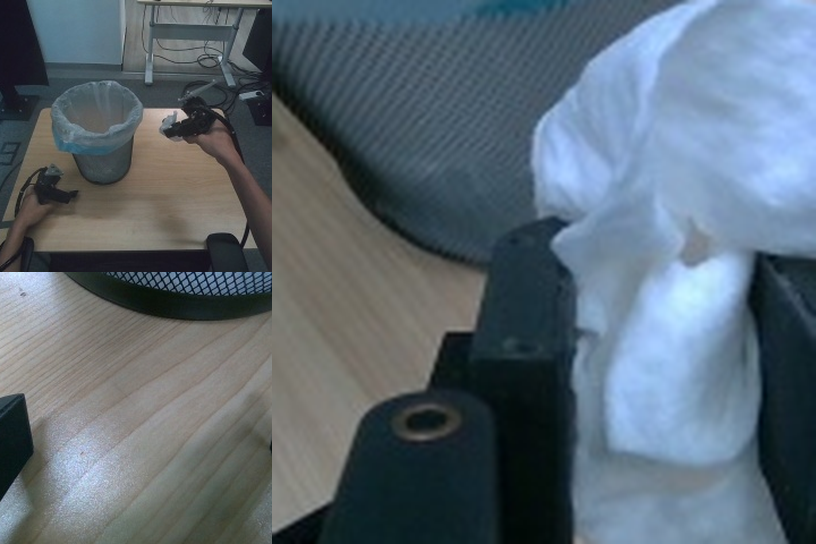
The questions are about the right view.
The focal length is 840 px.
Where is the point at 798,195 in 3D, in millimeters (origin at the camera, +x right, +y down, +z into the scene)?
(27, -8, 89)

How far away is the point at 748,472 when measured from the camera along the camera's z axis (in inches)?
3.80

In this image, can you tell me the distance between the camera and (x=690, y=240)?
9.6 cm

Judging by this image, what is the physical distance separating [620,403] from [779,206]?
0.090 feet

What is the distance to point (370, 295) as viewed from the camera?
0.393m

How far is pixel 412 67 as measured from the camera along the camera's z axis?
0.267 metres

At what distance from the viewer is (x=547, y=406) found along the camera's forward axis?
7.7 cm

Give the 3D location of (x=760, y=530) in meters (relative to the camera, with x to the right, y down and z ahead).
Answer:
(0.025, 0.029, 0.095)

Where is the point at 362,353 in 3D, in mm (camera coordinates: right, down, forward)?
(-81, 36, 382)

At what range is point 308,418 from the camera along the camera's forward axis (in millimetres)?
374

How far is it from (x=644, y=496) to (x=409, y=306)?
0.298 metres

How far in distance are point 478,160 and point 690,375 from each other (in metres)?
0.237

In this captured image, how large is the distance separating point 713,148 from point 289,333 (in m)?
0.333

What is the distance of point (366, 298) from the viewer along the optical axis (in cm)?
39.2

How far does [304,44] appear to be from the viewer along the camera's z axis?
0.869 ft

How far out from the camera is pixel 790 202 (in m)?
0.089

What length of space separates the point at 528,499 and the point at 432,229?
0.297m
